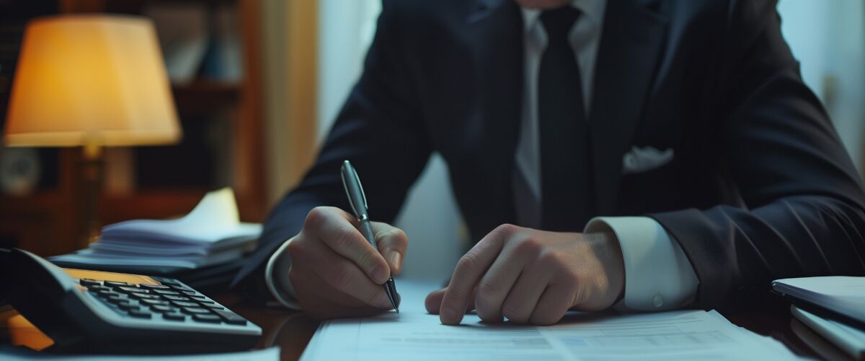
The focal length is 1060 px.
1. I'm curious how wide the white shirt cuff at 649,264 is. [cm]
7.3 cm
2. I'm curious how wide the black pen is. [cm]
1.0 cm
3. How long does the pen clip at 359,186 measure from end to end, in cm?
5.2 cm
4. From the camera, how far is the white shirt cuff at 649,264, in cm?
86.8 cm
